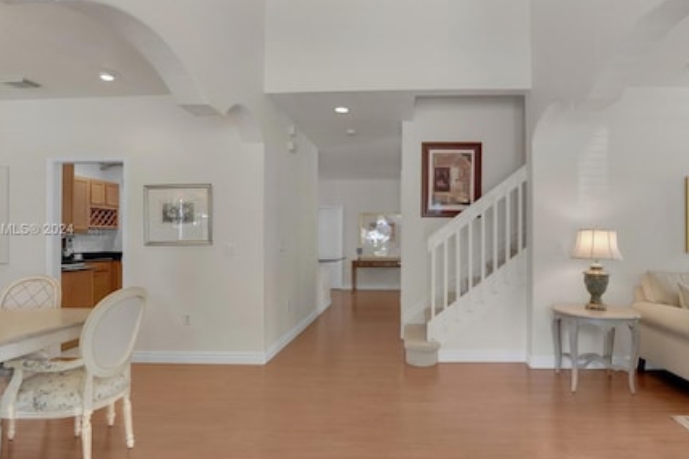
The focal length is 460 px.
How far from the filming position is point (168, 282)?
4.71 metres

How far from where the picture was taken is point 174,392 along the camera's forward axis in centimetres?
379

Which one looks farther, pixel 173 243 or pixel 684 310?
pixel 173 243

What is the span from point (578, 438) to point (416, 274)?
2519mm

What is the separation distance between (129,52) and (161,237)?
1.77m

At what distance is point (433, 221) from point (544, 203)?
4.05 feet

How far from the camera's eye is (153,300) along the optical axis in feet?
15.6

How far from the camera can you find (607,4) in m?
2.81

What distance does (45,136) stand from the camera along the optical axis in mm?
4992

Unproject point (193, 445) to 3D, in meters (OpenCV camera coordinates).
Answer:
(-0.89, 1.29, 2.82)

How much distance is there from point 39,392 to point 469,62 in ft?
13.4

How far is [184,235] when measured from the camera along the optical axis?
469 cm

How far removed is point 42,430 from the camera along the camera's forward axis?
3156mm

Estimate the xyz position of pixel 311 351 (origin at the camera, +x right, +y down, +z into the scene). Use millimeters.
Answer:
(-337, 1323, 4984)

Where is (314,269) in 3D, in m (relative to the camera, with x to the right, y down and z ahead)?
(-0.44, 0.63, 7.23)

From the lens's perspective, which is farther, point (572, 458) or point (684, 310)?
point (684, 310)

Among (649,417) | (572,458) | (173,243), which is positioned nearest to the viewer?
(572,458)

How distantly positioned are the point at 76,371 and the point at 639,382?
4.18 meters

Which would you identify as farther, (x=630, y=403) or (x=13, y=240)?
(x=13, y=240)

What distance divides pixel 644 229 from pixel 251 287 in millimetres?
3821

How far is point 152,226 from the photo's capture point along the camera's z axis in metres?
4.73

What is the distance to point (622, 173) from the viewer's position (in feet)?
13.5

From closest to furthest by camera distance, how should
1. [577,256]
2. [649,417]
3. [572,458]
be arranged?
[572,458] → [649,417] → [577,256]
